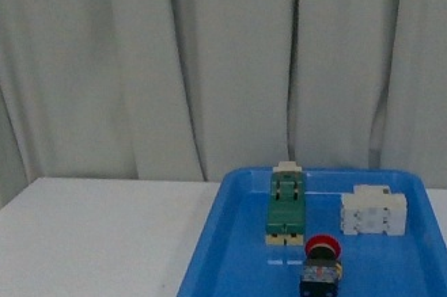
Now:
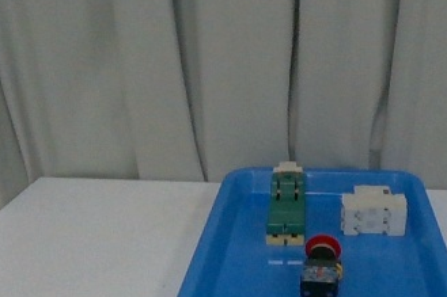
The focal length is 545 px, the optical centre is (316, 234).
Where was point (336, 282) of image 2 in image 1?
[335, 282]
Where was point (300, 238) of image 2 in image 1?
[300, 237]
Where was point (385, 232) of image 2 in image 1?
[384, 232]
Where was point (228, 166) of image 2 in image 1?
[228, 165]
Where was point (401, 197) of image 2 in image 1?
[401, 196]
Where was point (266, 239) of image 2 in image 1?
[266, 239]
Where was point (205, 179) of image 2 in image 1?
[205, 179]
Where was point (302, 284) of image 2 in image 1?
[301, 284]
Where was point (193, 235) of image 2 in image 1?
[192, 235]
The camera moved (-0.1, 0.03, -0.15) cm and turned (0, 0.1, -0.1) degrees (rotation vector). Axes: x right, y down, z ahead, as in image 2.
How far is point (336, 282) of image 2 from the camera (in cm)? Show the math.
In image 1: (335, 282)
Lens distortion: small
Corrected for the turn = (335, 282) rotated by (0, -0.1, 0.1) degrees = (334, 282)
Disparity in x = 334 - 336 = -2 px, too small to triangulate
Depth ≈ 51.7 cm
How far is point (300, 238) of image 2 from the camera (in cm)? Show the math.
In image 1: (300, 237)
Lens distortion: small
Corrected for the turn = (300, 237) rotated by (0, -0.1, 0.1) degrees = (299, 237)
Disparity in x = 299 - 300 = -1 px, too small to triangulate
Depth ≈ 61.4 cm
